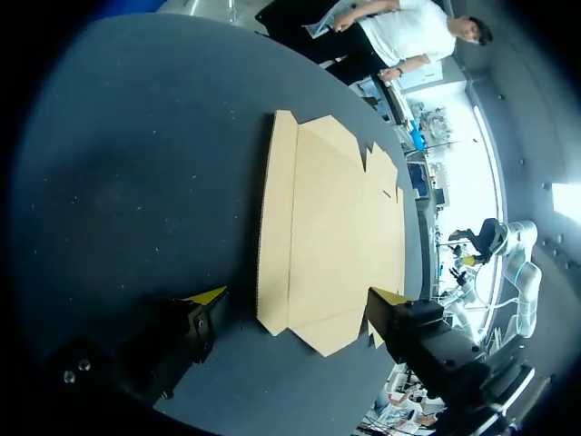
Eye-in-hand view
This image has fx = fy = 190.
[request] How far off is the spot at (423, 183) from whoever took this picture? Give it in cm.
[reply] 337.8 cm
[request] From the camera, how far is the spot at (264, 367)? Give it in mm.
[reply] 115 mm
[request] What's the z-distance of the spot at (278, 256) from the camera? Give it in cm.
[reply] 13.8 cm
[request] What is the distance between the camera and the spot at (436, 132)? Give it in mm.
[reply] 3267 mm
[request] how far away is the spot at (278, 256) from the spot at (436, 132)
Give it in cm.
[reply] 503.3 cm
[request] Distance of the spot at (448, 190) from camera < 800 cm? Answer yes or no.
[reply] Yes
